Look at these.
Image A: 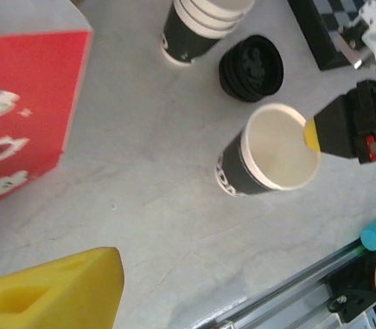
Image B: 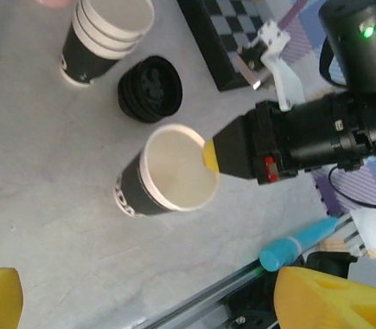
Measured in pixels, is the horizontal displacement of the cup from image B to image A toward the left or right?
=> Right.
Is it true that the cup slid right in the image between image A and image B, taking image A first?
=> No.
